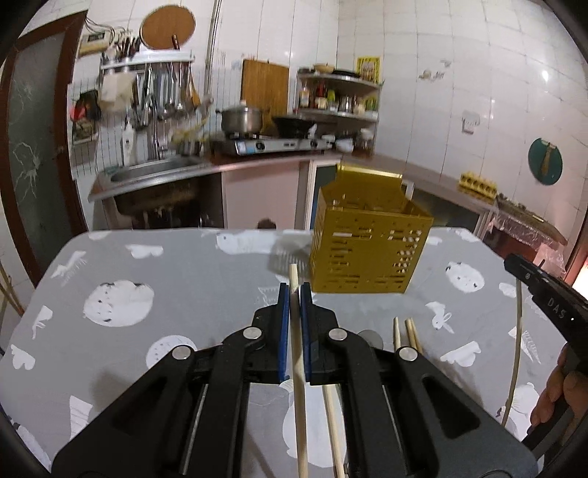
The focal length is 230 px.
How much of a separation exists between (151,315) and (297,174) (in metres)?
1.269

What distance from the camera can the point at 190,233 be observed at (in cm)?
41.0

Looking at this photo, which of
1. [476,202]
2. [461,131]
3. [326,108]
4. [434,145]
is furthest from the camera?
[326,108]

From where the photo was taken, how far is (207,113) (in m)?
1.261

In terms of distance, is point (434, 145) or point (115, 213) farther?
point (434, 145)

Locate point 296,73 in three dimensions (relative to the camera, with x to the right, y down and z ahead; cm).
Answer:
(1.7, -138.3, 160.3)

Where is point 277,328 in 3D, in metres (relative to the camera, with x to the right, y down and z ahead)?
(-0.006, 0.034, 0.077)

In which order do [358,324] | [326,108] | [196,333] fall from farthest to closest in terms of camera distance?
[326,108]
[358,324]
[196,333]

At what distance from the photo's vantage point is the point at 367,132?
5.872 ft

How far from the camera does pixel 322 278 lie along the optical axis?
305mm

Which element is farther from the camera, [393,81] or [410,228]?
[393,81]

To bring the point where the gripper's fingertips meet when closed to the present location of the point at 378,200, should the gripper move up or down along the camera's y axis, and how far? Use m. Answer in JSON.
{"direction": "up", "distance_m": 0.087}

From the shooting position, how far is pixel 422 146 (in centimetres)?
156.6

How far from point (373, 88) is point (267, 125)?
1.029 meters

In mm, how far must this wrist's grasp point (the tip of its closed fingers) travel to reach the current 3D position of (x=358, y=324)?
177

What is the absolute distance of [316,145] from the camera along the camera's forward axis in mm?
1416

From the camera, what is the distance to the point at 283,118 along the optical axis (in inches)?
52.95

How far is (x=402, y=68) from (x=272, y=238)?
1987mm

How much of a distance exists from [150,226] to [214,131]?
766 millimetres

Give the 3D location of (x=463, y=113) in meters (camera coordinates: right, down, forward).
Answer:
(1.302, -0.930, 1.185)

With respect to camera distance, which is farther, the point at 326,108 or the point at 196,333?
the point at 326,108

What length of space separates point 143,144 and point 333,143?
4.848 ft

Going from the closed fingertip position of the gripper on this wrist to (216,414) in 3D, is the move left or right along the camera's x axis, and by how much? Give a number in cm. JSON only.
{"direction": "left", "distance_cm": 1.8}

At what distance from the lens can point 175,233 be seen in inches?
16.01

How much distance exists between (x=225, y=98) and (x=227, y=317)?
1.549 m

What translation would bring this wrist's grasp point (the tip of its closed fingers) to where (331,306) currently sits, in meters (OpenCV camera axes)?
(0.051, 0.062, 0.162)

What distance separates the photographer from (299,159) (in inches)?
49.98
